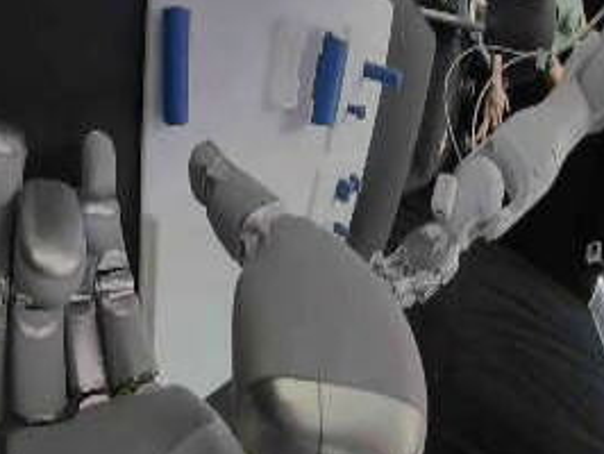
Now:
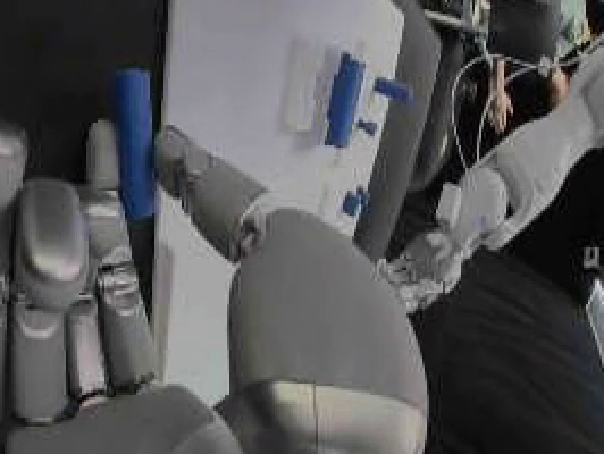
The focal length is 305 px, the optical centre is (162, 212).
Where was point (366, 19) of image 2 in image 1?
[352, 4]
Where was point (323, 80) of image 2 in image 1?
[307, 59]
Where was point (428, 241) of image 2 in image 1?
[424, 234]
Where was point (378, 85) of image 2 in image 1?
[367, 70]
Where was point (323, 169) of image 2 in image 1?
[314, 152]
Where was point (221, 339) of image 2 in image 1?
[214, 323]
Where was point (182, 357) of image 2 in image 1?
[174, 339]
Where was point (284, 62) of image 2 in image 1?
[267, 42]
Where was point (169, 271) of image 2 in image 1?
[156, 246]
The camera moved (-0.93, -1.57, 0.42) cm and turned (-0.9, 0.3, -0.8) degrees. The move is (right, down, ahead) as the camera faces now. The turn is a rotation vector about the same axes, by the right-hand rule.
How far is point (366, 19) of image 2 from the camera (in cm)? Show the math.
In image 1: (352, 4)
Lens distortion: too large to triangulate
Estimated depth ≈ 23.6 cm
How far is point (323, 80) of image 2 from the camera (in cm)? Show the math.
In image 1: (307, 59)
Lens distortion: too large to triangulate
Estimated depth ≈ 22.2 cm
